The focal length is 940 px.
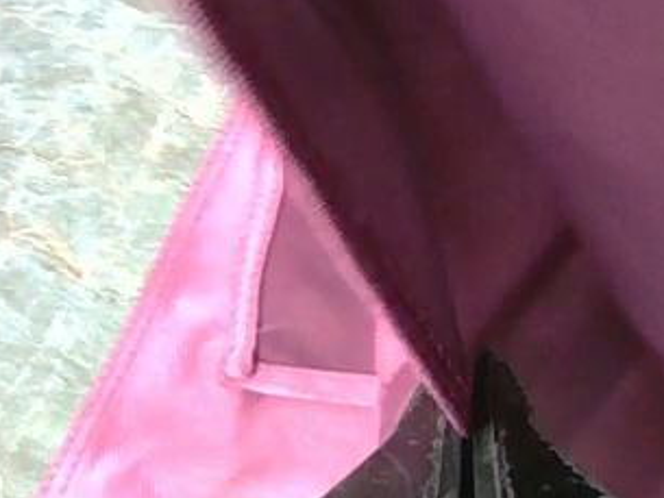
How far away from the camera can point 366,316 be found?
9.51 inches

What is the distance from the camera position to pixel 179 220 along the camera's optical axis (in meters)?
0.274

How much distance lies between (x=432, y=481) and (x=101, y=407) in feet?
0.580

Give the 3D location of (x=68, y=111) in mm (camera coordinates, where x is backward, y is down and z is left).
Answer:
(-307, -42, 79)

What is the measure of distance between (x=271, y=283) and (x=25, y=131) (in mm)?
105

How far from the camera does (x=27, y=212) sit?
0.295 metres

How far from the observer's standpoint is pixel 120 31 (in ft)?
1.031

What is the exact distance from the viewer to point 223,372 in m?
0.248

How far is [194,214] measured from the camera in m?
0.273

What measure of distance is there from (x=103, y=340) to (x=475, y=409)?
167mm

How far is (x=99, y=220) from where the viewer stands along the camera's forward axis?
28.4 centimetres

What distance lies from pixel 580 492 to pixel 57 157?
0.241 metres

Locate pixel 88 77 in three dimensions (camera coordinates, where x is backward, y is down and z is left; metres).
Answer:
(-0.310, -0.053, 0.074)

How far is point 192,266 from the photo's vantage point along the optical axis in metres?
0.266

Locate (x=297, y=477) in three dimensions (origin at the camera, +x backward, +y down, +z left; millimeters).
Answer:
(-229, 55, 8)

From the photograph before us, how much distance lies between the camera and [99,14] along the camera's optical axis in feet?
1.052
